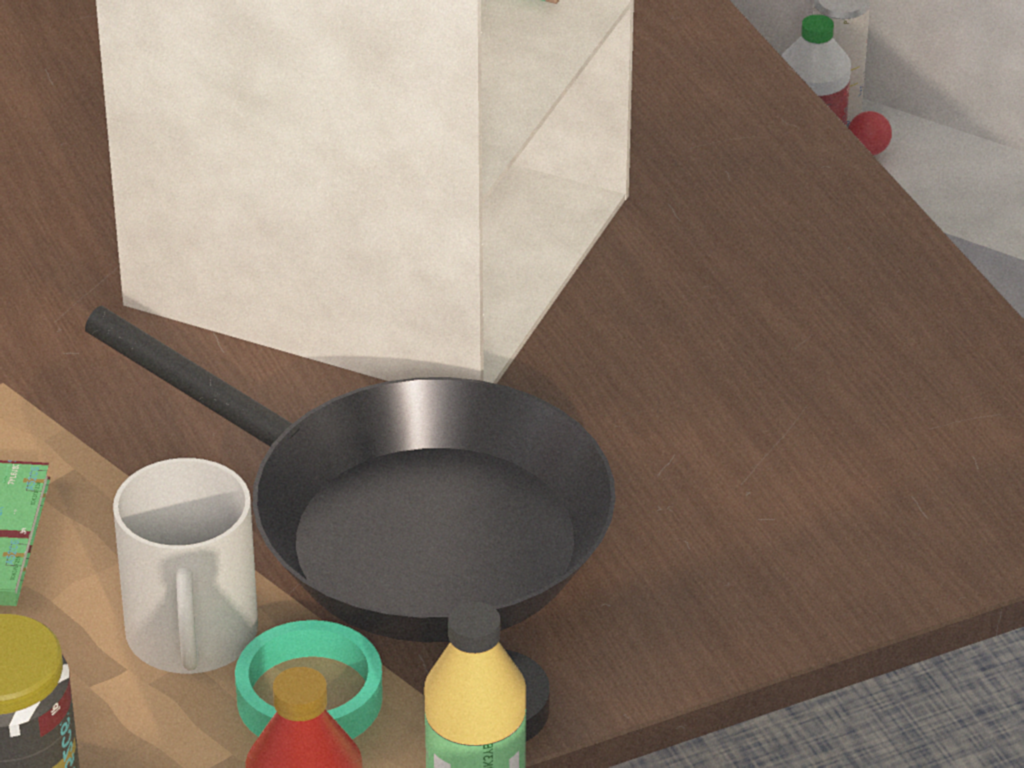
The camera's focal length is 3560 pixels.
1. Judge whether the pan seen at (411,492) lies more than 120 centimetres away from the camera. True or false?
true
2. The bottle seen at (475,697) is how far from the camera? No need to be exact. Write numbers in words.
two hundred seven centimetres
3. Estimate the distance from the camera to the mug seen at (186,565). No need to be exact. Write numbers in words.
two hundred twenty-two centimetres
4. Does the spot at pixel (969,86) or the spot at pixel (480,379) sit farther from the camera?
the spot at pixel (969,86)
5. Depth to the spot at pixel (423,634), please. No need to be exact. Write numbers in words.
two hundred twenty-nine centimetres
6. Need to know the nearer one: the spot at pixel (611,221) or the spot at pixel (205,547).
the spot at pixel (205,547)
